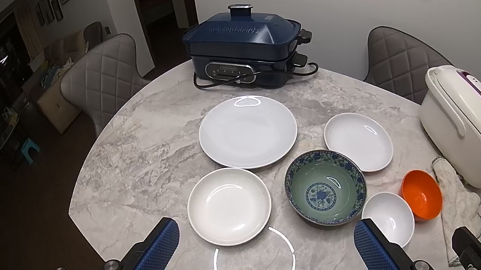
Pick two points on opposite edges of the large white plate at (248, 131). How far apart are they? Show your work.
Real size ≈ 23.6 cm
Opposite edges: (199, 132), (297, 132)
Size in pixels = 297 - 199 = 98 px
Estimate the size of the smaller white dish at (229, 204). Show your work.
Real size ≈ 16.4 cm
Opposite edges: (187, 206), (271, 206)
Size in pixels = 271 - 187 = 84 px
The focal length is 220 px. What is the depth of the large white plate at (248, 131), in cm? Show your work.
Depth = focal length · real size / size in pixels = 220 · 23.6 / 98 = 53.0 cm
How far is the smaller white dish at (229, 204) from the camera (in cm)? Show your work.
Depth = focal length · real size / size in pixels = 220 · 16.4 / 84 = 43.0 cm
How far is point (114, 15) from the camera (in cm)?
120.9
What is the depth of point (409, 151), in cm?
47.0
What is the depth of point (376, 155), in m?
0.465
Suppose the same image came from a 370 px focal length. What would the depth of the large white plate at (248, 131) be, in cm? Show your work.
Depth = focal length · real size / size in pixels = 370 · 23.6 / 98 = 89.1 cm
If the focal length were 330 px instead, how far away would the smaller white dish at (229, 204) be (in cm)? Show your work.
Depth = focal length · real size / size in pixels = 330 · 16.4 / 84 = 64.4 cm
